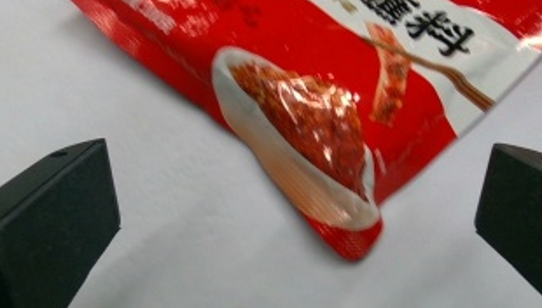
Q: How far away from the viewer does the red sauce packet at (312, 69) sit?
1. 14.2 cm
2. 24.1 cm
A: 1
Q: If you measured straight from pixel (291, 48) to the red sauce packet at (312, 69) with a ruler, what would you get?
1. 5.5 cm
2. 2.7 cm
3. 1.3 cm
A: 3
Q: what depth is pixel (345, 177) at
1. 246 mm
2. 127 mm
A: 2
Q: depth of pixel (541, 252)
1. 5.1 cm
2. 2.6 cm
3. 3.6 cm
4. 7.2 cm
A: 4
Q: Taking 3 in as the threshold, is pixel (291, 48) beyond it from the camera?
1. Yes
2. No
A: 1
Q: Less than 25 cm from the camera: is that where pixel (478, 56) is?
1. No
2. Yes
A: 2
